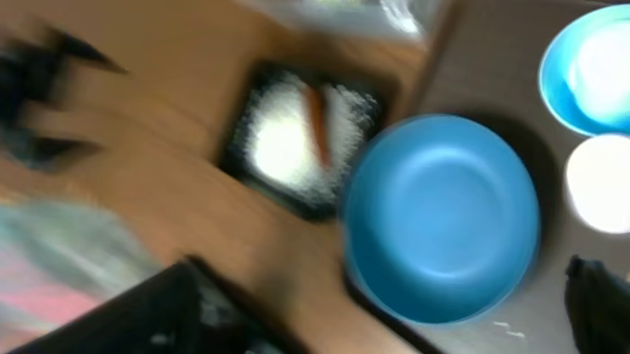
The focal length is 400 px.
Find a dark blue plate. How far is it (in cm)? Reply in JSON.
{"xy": [441, 220], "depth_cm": 41.5}
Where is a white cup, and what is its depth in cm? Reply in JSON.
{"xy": [612, 182], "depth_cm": 27.1}
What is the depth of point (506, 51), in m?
0.422
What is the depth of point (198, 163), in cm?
65.7
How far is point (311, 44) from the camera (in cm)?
58.3
